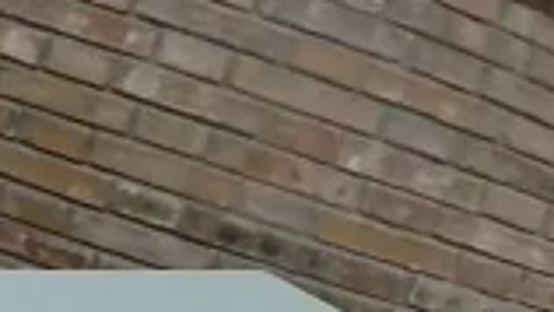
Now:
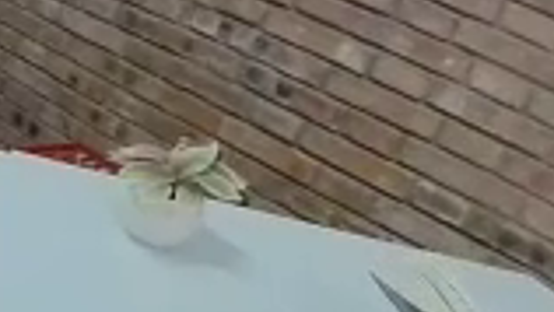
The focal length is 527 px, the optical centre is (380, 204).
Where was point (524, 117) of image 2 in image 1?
[226, 90]
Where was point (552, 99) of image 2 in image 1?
[255, 67]
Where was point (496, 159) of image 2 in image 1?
[201, 143]
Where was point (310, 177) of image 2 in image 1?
out of view
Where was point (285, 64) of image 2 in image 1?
out of view
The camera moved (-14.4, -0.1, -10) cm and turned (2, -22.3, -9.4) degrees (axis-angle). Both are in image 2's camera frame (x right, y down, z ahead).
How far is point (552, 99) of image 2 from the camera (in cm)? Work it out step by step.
In image 1: (255, 67)
Lens distortion: too large to triangulate
Depth ≈ 87.5 cm
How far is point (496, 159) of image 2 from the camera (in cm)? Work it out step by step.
In image 1: (201, 143)
Lens distortion: too large to triangulate
Depth ≈ 90.7 cm
